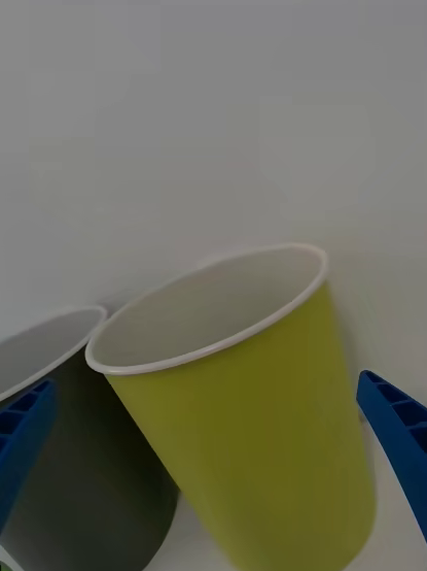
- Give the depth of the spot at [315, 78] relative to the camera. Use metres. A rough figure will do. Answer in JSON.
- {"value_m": 0.35}
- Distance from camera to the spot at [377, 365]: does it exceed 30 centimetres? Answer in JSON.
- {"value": true}
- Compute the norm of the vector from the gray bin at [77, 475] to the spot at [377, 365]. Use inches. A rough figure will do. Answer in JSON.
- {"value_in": 12}
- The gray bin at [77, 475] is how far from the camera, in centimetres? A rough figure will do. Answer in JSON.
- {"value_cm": 34}
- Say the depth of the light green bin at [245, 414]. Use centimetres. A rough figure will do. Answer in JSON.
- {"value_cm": 26}
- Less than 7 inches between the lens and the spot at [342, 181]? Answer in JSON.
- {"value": false}
